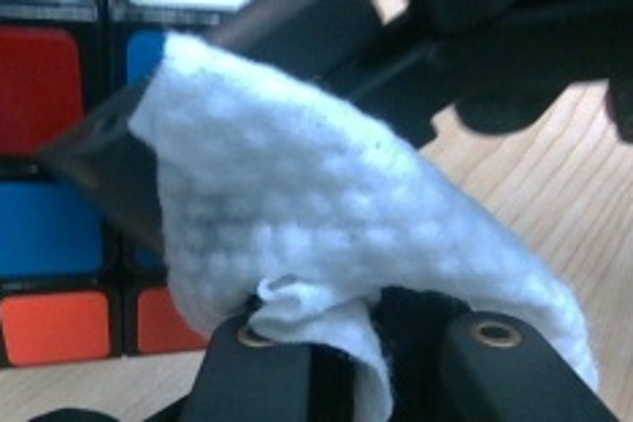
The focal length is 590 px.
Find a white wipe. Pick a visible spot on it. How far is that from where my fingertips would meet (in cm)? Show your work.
Where the fingertips would meet: pixel (339, 261), depth ≈ 11.4 cm
White wipe: pixel (312, 196), depth ≈ 6.7 cm
Ahead = object depth − fingertip depth = 6.7 − 11.4 = -4.7 cm
Right of the fingertips ≈ -0.7 cm
Down from the fingertips ≈ -1.0 cm
Total distance = √(ahead² + right² + down²) = √((-4.7)² + (-0.7)² + (-1.0)²) = 4.9 cm
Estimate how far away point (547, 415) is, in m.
0.066
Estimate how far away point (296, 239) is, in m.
0.072
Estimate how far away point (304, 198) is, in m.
0.068
